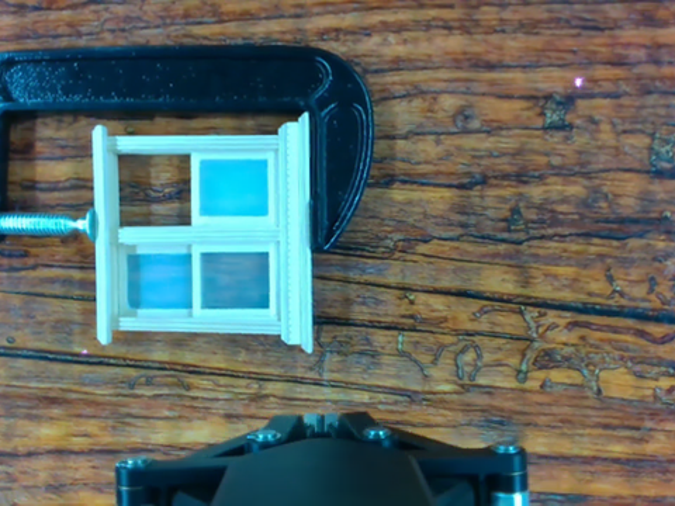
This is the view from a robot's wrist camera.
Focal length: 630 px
Query: Guess how far the surface at 393,30 is from the lens.
Result: roughly 0.447 m
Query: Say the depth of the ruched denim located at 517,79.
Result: I'd need a view that shows the ruched denim, and this one doesn't.
Query: What distance separates the black clamp located at 152,97 from the camera?
Result: roughly 0.439 m
